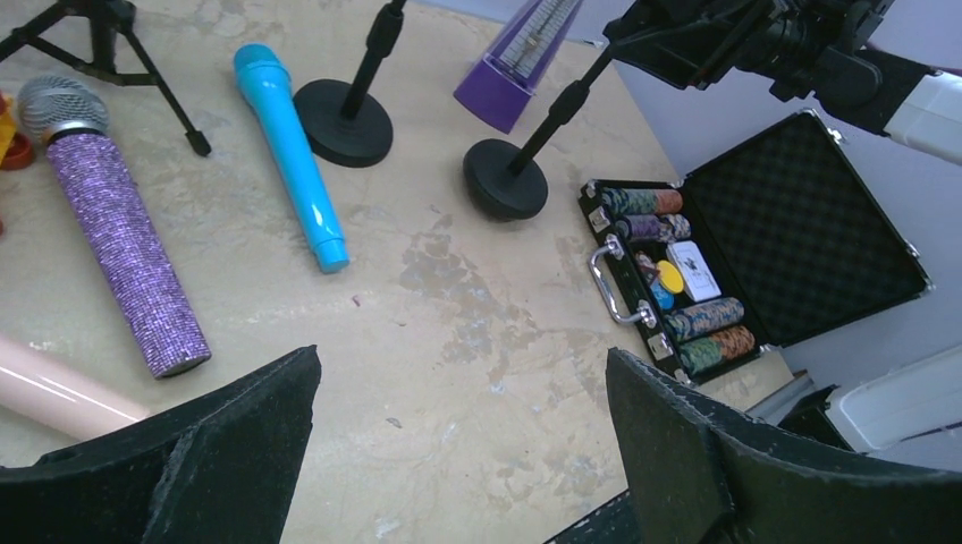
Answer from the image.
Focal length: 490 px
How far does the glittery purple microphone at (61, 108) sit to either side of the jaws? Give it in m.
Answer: left 0.291 m
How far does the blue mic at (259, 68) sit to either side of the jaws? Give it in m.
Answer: left 0.203 m
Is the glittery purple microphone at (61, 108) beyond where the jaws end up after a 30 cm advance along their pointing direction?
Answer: no
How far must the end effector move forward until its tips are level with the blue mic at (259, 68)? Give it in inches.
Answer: 14.2 in
